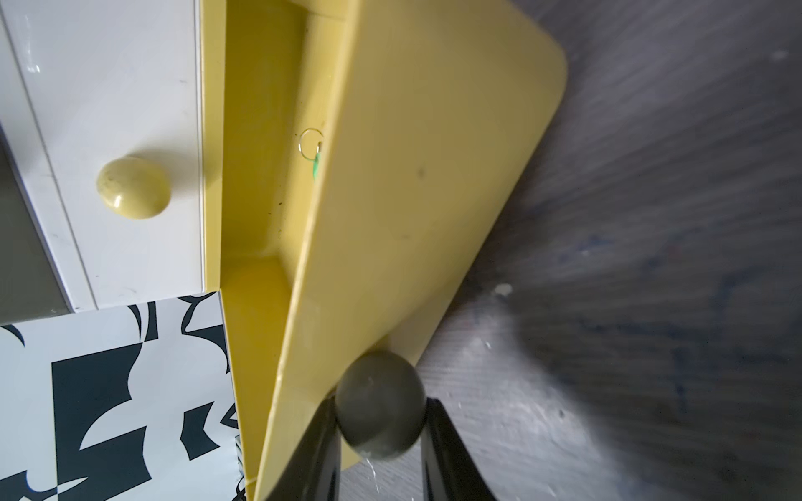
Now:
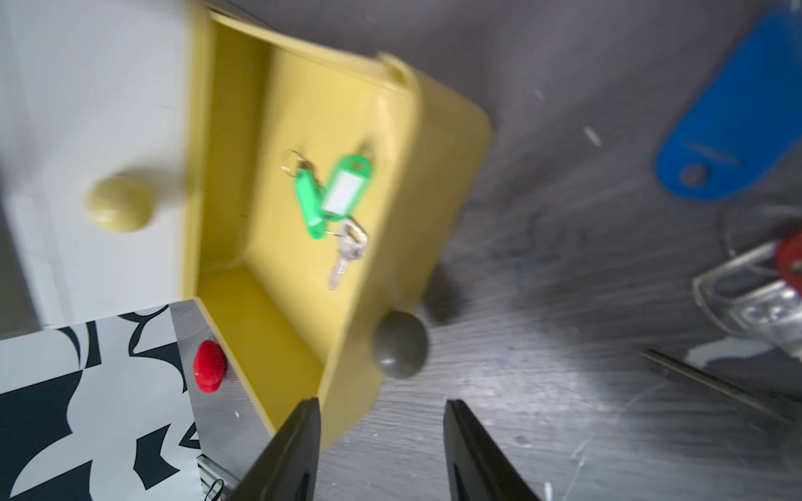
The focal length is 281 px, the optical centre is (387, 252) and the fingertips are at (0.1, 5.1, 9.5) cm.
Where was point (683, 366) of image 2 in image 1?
out of view
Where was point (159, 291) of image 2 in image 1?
[182, 280]
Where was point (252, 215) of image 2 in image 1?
[285, 202]
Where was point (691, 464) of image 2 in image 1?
out of view
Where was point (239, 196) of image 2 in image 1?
[269, 179]
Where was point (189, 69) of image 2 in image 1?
[203, 33]
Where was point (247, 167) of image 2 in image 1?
[276, 146]
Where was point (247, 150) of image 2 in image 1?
[279, 129]
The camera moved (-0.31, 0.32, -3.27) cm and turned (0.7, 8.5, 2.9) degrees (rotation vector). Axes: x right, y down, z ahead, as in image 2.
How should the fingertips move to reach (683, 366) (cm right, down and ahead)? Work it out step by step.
Same point in image 1: out of view, so can't triangulate
Estimated depth ≈ 8.7 cm
Right of the camera ≈ 9.2 cm
Down from the camera ≈ 3.3 cm
From the fingertips = (right, down, depth) - fingertips = (9.2, 3.3, 8.7) - (0.1, 5.1, 9.5) = (9.1, -1.8, -0.8) cm
Between the fingers? no
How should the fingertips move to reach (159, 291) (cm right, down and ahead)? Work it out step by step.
Same point in image 1: (182, 280)
Lens distortion: small
Without the rotation = (182, 280) rotated by (-0.7, -8.5, -2.9) degrees = (111, 300)
Shift in x = 111 - 159 = -48 px
Pixels from centre = 111 - 387 = -276 px
Depth = (focal length * move right - pixels from centre * move ahead) / shift = (281 * (-0.31) - (-276) * (-3.27)) / (-48) = (-87.11 - 902.52) / (-48) = -989.63 / (-48) = 20.6 cm
Right of the camera ≈ -16.7 cm
Down from the camera ≈ 2.7 cm
From the fingertips = (right, down, depth) - fingertips = (-16.7, 2.7, 20.6) - (0.1, 5.1, 9.5) = (-16.8, -2.4, 11.1) cm
Between the fingers? no
